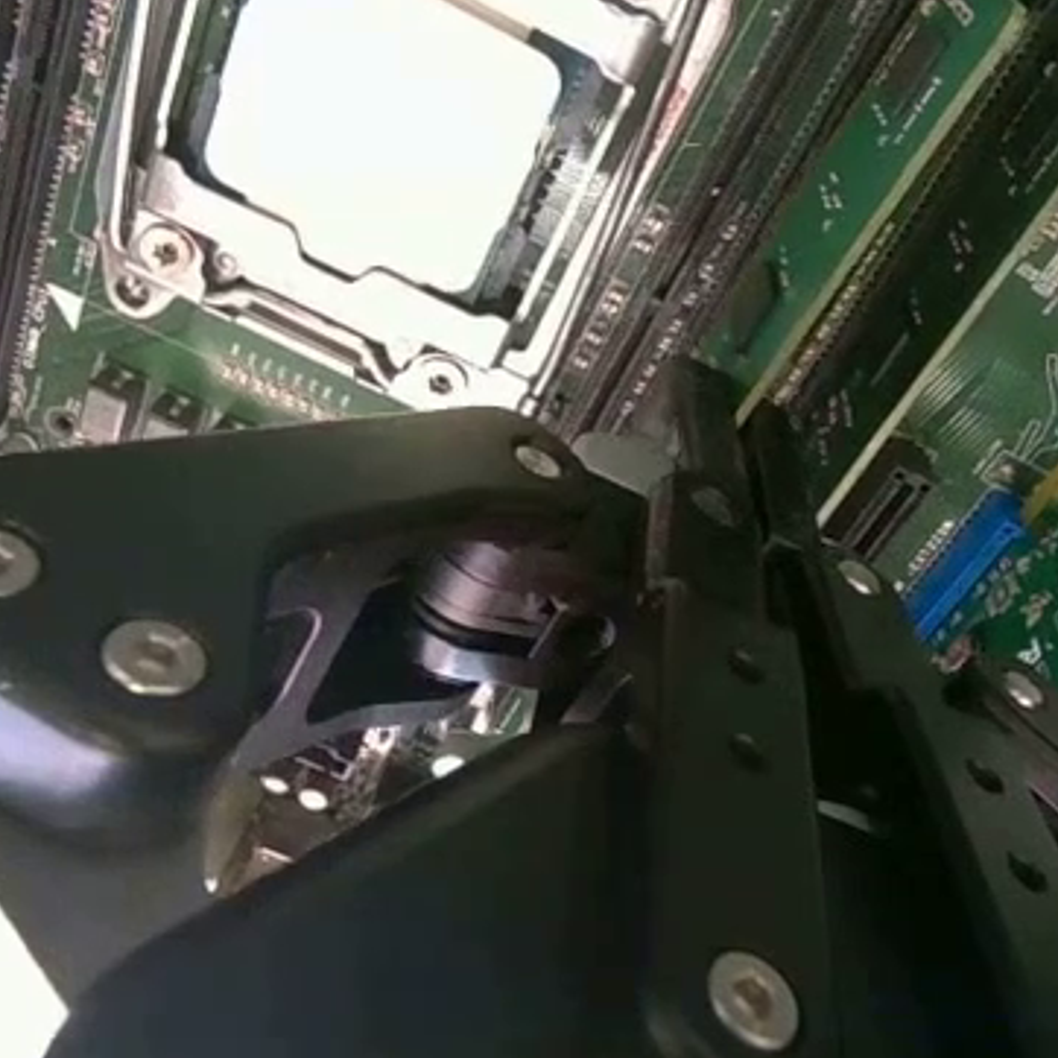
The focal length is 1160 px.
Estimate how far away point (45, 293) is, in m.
0.189
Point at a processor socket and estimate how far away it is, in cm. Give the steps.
Pixel: (390, 92)
Edge pixels: (127, 54), (670, 140)
Span in the image = √((670 − 127)² + (140 − 54)²) = 550 px
True span ≈ 7.8 cm
Depth = focal length × true span ÷ span in the image = 1160 × 7.8 ÷ 550 = 16.5 cm
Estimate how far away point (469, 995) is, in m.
0.067
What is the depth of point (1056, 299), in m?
0.174
